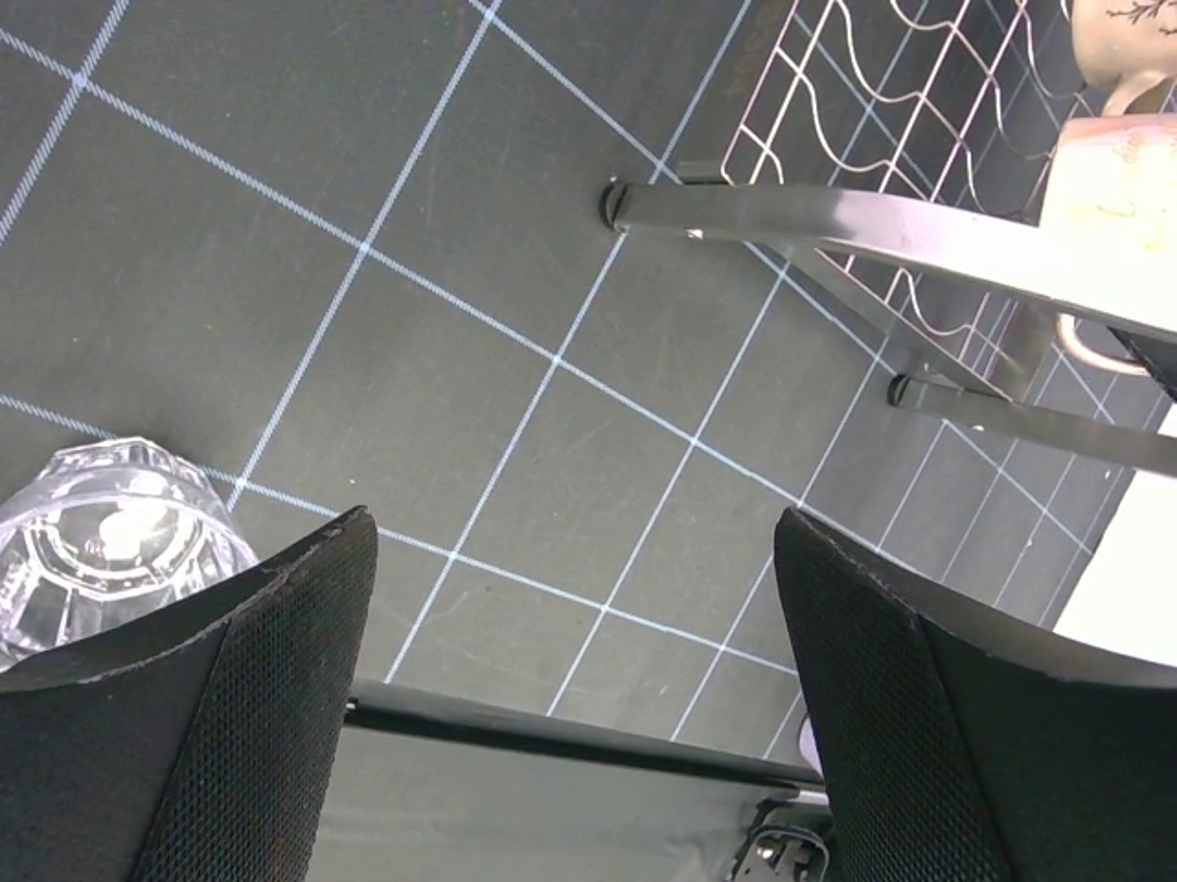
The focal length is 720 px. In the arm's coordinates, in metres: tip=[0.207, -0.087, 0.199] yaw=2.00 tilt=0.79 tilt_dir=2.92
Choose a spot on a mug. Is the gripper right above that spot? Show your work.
Mug: pixel (1126, 37)
Where the gripper would land: (345, 384)
Offset right in the image ≈ 0.399 m
Offset up in the image ≈ 0.164 m
Image right, in the arm's axes = (cos(yaw), sin(yaw)) = (cos(2.00), sin(2.00)) = (-0.416, 0.909)
Image up, in the arm's axes = (-sin(yaw), cos(yaw)) = (-0.909, -0.416)
Move = offset right × image right + offset up × image up = 0.399 × (-0.416, 0.909) + 0.164 × (-0.909, -0.416) = (-0.315, 0.294) m
Target = tip + move = (0.207, -0.087) + (-0.315, 0.294) = (-0.108, 0.207) m
Distance to move = √((-0.315)² + 0.294²) = 0.431 m
Lined up (within 0.02 m)? 0.431 ≥ 0.02, so no
